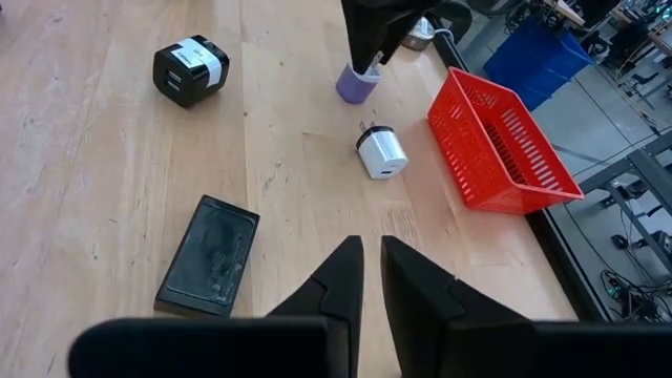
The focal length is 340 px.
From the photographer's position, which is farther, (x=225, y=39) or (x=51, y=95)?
(x=225, y=39)

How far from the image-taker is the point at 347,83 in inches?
12.68

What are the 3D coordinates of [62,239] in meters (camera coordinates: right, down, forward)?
(-0.130, 0.023, 0.159)

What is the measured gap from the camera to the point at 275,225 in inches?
8.59

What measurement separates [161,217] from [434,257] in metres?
0.20

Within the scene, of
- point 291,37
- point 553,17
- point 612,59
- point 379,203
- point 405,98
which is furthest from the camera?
point 612,59

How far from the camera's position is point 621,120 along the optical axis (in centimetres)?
424.9

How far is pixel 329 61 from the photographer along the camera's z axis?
358mm

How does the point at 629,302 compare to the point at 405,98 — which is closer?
the point at 405,98

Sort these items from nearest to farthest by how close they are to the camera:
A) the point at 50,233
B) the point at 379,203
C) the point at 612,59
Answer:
the point at 50,233 < the point at 379,203 < the point at 612,59

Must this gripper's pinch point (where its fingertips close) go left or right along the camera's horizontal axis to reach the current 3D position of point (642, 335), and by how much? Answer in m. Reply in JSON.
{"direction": "right", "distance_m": 0.020}

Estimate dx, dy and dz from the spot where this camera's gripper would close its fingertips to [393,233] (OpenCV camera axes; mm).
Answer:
(32, 15, 153)

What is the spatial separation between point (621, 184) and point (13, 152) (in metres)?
3.03

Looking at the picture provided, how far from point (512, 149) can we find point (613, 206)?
9.810 feet

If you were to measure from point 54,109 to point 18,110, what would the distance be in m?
0.01

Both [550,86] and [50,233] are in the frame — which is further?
[550,86]

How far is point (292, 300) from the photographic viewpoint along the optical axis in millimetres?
65

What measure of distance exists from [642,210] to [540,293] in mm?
2788

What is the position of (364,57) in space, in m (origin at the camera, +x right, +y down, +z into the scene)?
(0.023, -0.113, 0.288)

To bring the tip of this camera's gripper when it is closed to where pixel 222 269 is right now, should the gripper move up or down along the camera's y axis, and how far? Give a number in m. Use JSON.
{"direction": "down", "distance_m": 0.021}

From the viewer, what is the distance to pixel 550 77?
2670 mm

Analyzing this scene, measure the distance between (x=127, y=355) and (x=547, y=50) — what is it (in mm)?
3154

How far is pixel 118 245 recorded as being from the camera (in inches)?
6.66

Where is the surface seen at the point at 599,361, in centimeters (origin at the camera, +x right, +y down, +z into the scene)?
(2.7, 1.8, 3.5)

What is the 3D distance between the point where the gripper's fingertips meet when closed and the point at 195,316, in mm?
105

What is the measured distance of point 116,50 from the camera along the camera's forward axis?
236 mm

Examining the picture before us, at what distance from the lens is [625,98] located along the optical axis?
507.9 centimetres
